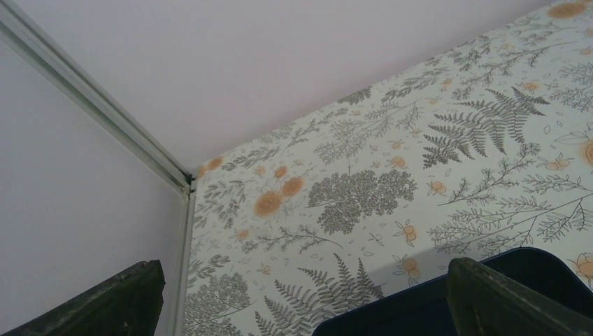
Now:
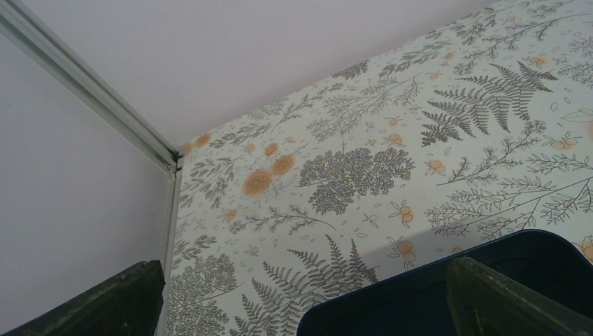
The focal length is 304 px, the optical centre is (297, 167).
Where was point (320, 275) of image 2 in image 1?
[329, 292]
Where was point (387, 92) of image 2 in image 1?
[390, 116]
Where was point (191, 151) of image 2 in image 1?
[204, 174]
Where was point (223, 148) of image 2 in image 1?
[235, 170]
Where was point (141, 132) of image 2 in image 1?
[158, 156]
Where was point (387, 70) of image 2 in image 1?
[389, 95]
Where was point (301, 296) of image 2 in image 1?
[312, 313]
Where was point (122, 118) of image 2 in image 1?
[141, 144]
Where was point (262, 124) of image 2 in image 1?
[272, 148]
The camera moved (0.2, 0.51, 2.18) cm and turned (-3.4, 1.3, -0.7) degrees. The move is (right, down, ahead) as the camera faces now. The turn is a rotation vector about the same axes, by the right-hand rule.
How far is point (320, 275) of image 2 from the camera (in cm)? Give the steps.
Same point in image 1: (329, 292)
Lens distortion: small
Without the rotation = (329, 292) rotated by (3.4, -1.3, 0.7) degrees = (320, 271)
Disparity in y = 271 − 275 = -4 px, too small to triangulate
Depth by eye ≈ 28.5 cm
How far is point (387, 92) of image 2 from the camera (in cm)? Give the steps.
Same point in image 1: (390, 116)
Lens distortion: small
Without the rotation = (390, 116) rotated by (3.4, -1.3, 0.7) degrees = (384, 99)
Disparity in y = 99 − 92 = 7 px, too small to triangulate
Depth by eye ≈ 40.0 cm
